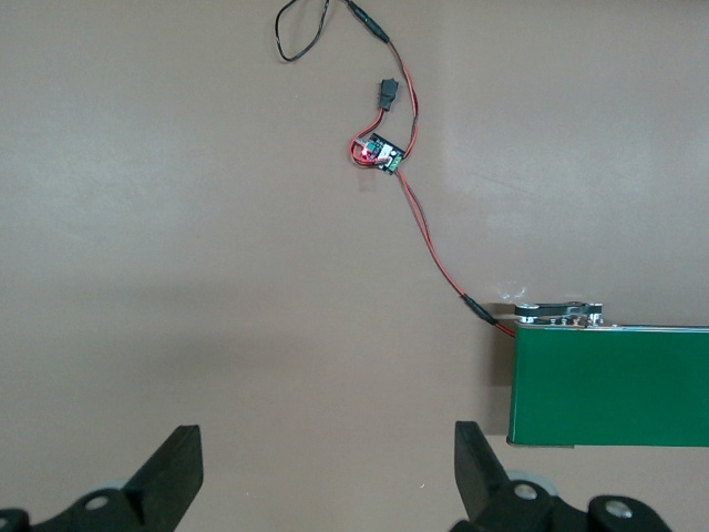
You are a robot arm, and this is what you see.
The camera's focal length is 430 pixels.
Quick check: how far is the spot at pixel column 255, row 75 from the spot at pixel column 325, row 283? Measure in millimetres. Leave out the unit. 283
Which object lies further away from the lens, the spot at pixel column 630, row 20 or the spot at pixel column 600, row 515? spot at pixel column 630, row 20
Depth of the spot at pixel column 387, row 26 from the viewer? Measure in millimetres. Leave out the unit. 547
Determine whether the spot at pixel column 495, row 59 is positioned at a distance of less than 800mm from the camera. Reply YES or NO. YES.
Estimate how far from the lens the spot at pixel column 325, row 283 is. Measure in millimetres. Leave out the unit. 580
From the camera, how far is the spot at pixel column 247, row 137? Measure in millimetres. Leave out the unit. 558
At what distance from the camera does the spot at pixel column 255, row 75 appear? Measure in millimetres. Leave out the unit. 550
